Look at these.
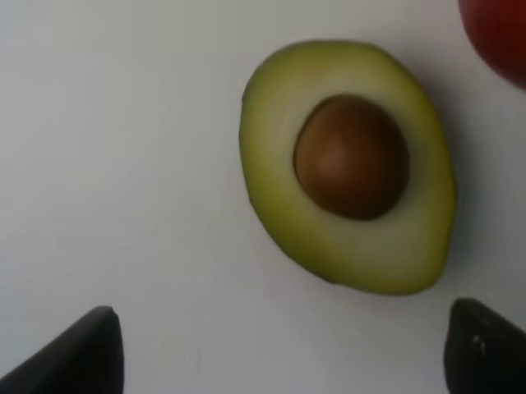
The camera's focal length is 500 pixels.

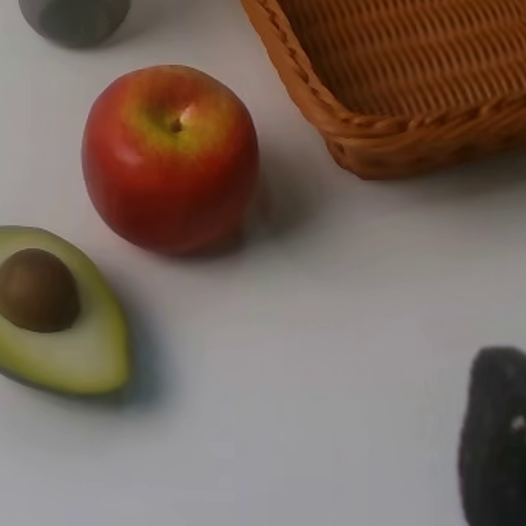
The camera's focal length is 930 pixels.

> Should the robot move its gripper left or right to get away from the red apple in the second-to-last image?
left
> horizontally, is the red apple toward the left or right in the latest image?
left
